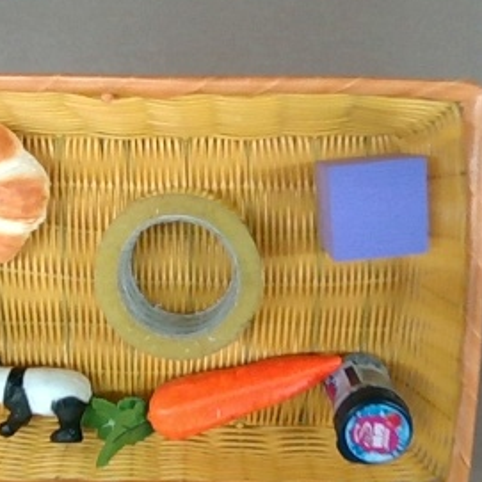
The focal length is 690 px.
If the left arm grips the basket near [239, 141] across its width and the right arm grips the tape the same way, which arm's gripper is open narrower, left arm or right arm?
Right arm

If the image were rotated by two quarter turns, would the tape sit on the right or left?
Right

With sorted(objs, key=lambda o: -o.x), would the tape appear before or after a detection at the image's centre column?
After

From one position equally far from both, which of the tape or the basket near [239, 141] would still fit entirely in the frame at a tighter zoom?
The tape

